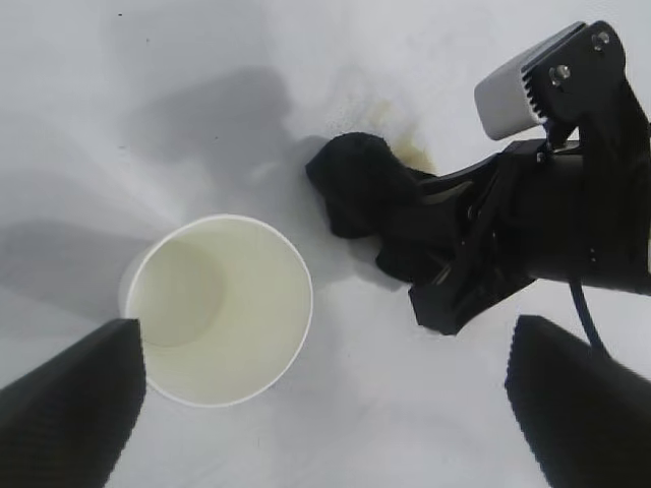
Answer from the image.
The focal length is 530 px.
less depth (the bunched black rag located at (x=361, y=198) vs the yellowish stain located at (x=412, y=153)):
the bunched black rag
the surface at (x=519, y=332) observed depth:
12 centimetres
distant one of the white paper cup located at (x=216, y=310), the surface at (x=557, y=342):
the white paper cup located at (x=216, y=310)
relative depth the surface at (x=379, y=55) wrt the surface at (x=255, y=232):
10 centimetres
